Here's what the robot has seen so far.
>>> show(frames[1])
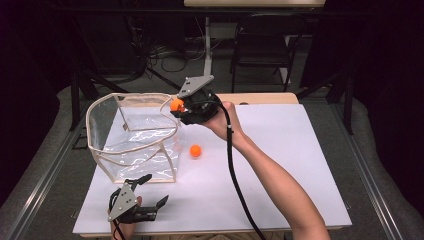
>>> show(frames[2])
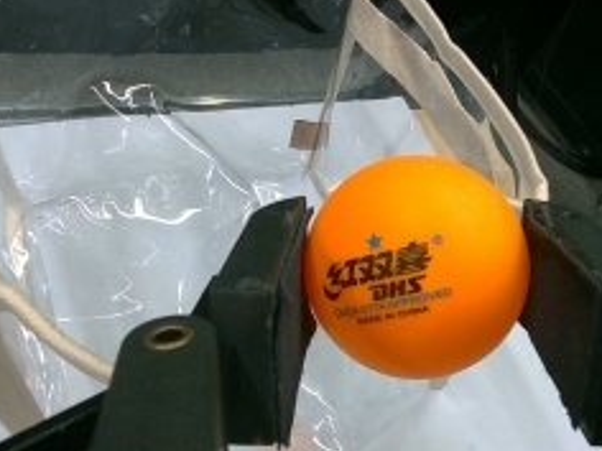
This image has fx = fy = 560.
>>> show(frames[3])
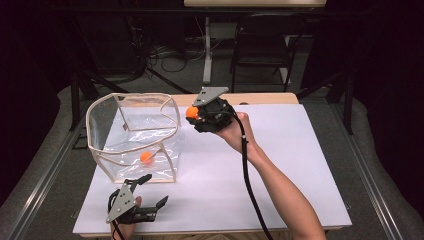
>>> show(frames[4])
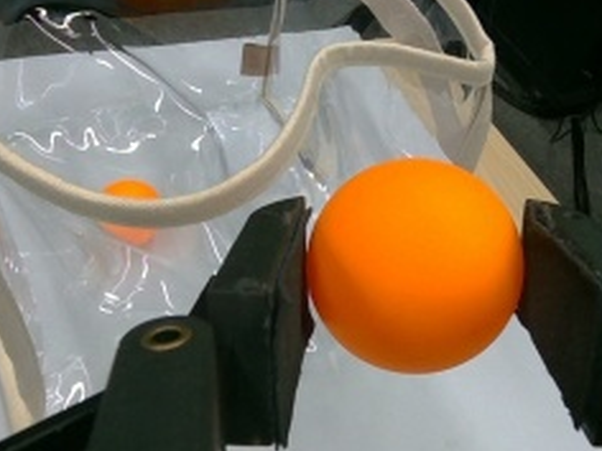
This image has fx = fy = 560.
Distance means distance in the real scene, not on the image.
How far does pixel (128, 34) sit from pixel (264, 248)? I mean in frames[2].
Looks like 304 mm.
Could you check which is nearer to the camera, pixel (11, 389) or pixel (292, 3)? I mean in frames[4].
Pixel (11, 389) is nearer the lens.
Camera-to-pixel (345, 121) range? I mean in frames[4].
Looks like 471 mm.
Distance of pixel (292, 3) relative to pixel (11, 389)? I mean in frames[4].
Just about 310 mm.
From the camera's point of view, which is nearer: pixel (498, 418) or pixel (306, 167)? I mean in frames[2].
It's pixel (498, 418).
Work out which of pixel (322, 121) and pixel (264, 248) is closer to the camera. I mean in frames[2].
Pixel (264, 248), I think.
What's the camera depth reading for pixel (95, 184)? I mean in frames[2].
I'd say 407 mm.
